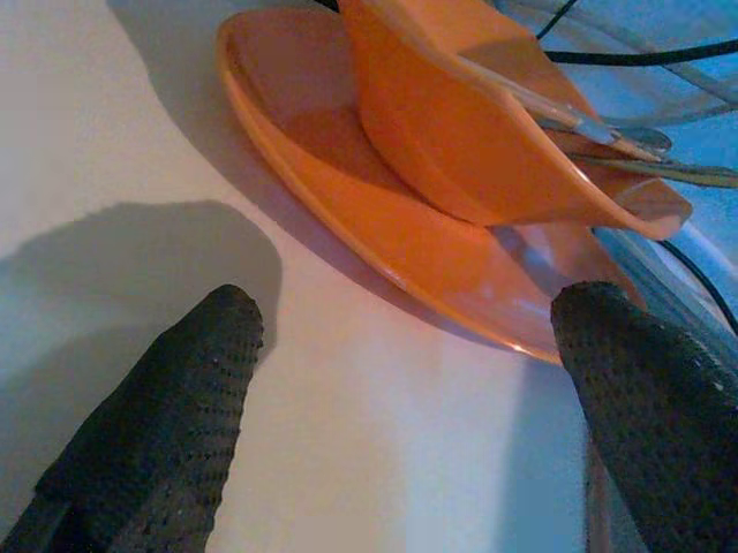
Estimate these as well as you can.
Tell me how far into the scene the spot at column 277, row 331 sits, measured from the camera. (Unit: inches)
Roughly 4.5 in
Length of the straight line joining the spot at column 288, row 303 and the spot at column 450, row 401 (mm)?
Roughly 53 mm
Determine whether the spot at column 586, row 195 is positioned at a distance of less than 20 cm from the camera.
Yes
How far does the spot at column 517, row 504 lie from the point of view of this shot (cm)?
Roughly 12.3 cm
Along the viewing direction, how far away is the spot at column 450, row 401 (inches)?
Roughly 5.2 in
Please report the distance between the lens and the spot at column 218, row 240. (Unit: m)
Roughly 0.117 m
